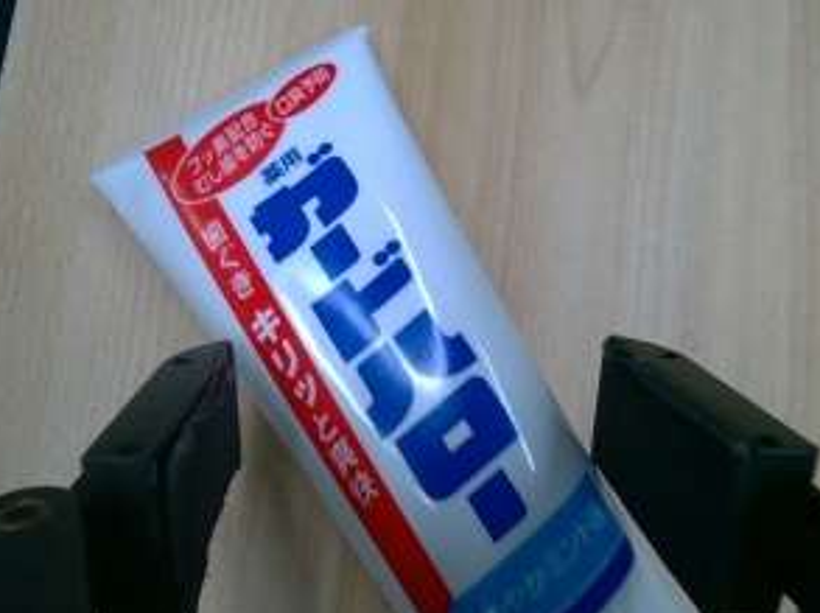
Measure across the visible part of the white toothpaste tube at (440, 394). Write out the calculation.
Physical size: about 4.2 cm
Endpoints: (304, 469), (523, 350)
Size in pixels = sqrt((523 - 304)^2 + (469 - 350)^2) = 249 px
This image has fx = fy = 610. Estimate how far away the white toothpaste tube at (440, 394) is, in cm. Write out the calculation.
Depth = focal length * physical size / size in pixels = 610 * 4.2 / 249 = 10.3 cm
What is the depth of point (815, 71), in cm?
14.1
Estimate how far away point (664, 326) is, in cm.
13.2
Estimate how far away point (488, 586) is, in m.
0.10
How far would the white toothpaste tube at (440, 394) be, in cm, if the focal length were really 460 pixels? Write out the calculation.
Depth = focal length * physical size / size in pixels = 460 * 4.2 / 249 = 7.8 cm
